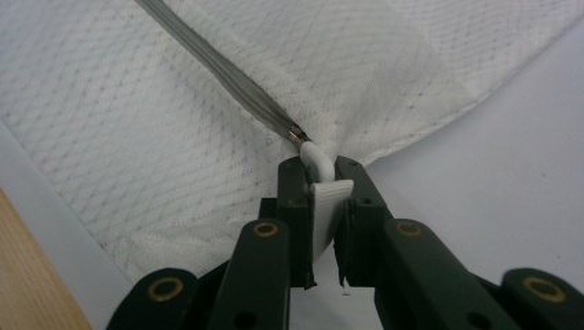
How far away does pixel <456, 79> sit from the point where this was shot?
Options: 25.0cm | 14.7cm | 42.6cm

14.7cm

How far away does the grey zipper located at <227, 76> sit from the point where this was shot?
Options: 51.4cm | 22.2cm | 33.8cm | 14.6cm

14.6cm

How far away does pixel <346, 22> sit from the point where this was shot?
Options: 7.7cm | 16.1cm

16.1cm

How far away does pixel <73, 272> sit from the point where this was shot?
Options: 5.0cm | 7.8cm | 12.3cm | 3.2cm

12.3cm

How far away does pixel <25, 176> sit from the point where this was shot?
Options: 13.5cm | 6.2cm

13.5cm

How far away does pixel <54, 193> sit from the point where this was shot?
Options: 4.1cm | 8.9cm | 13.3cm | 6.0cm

13.3cm

